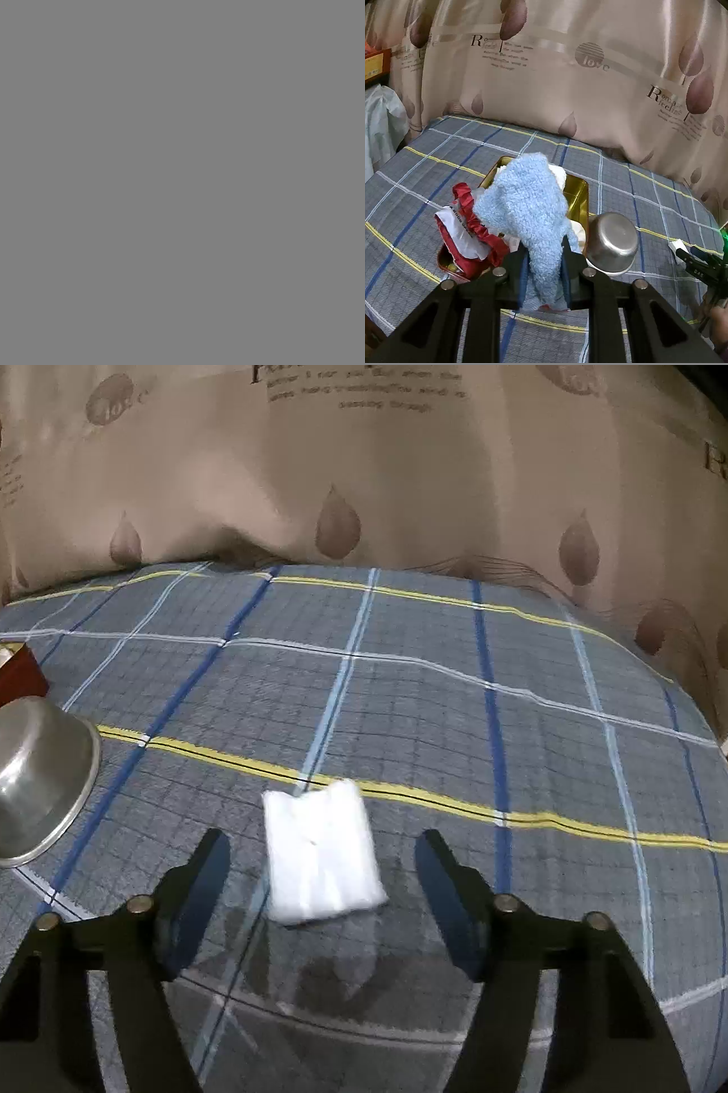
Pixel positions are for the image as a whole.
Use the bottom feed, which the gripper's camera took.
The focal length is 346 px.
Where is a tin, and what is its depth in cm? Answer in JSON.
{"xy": [29, 776], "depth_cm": 13.7}
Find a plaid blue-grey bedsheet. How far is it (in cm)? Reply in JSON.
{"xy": [436, 701], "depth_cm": 21.2}
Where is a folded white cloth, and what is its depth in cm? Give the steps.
Pixel: (321, 853)
Edges: (268, 860), (373, 843)
Apparent size = √((373 − 268)² + (860 − 843)²) = 106 px
Real size ≈ 4.2 cm
Depth = focal length × real size / apparent size = 346 × 4.2 / 106 = 13.7 cm
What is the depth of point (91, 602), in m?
0.343
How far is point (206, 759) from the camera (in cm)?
18.4
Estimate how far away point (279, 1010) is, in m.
0.101
